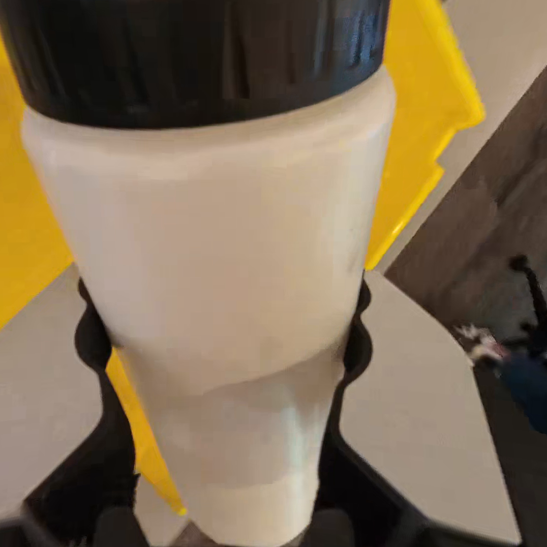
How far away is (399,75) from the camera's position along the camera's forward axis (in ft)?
0.771

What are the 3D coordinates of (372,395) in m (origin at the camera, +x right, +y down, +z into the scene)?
(0.019, 0.024, 0.081)

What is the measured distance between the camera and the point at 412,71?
0.227m

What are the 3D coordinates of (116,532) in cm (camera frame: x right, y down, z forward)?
(-2.2, 3.6, 5.2)

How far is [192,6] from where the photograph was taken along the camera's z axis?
1.96 inches

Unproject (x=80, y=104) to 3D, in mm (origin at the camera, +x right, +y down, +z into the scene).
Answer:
(-28, -24, 57)

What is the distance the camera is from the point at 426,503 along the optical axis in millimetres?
63

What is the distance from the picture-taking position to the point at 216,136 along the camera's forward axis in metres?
0.058

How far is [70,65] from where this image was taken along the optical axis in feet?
0.176

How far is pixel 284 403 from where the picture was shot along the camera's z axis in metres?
0.097

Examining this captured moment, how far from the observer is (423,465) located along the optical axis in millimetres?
68

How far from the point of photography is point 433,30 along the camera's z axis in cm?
20.0
